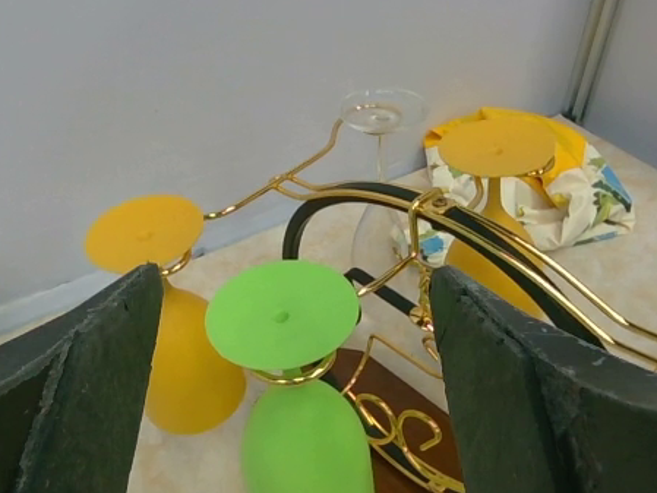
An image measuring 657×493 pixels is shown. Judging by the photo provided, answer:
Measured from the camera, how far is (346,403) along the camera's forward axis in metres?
0.33

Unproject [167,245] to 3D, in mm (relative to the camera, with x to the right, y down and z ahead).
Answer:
(-97, -1, 338)

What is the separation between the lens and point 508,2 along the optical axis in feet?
2.45

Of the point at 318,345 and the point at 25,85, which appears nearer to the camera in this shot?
the point at 318,345

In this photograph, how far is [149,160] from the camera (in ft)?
2.02

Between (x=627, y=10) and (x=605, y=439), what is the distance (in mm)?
905

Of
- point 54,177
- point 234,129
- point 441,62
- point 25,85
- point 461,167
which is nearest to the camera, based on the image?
point 461,167

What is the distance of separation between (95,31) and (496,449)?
522 millimetres

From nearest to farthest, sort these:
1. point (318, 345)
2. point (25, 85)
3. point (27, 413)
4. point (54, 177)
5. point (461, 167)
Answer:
point (27, 413) < point (318, 345) < point (461, 167) < point (25, 85) < point (54, 177)

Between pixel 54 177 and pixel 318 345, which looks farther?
pixel 54 177

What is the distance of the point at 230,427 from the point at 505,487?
1.529ft

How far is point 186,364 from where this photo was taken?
39.0cm

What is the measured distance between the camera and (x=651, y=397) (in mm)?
72

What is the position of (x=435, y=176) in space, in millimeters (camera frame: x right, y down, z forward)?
(136, -91, 738)

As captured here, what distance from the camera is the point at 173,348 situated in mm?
383

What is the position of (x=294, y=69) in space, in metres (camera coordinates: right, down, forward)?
(-0.039, -0.203, 0.641)

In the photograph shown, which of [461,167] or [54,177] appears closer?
[461,167]

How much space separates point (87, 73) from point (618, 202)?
0.61 meters

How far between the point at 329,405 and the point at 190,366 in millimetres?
119

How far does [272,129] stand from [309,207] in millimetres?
313

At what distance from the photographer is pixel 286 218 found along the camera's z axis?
0.74 metres

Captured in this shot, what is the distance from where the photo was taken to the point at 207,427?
0.43m

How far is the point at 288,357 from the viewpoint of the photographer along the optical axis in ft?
0.84
